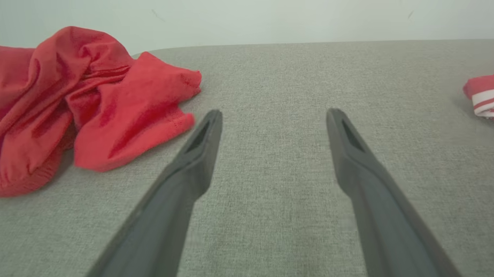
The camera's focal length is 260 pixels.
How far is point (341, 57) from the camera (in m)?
0.379
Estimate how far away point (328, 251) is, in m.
0.171
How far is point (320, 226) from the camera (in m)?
0.183
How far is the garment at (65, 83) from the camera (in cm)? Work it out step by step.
True size ≈ 12.2 cm
Opposite edges: (54, 34), (86, 168)
Size in pixels = sqrt((86 - 54)^2 + (168 - 34)^2) = 138 px
Distance = focal length * true size / size in pixels = 260 * 12.2 / 138 = 23.0 cm
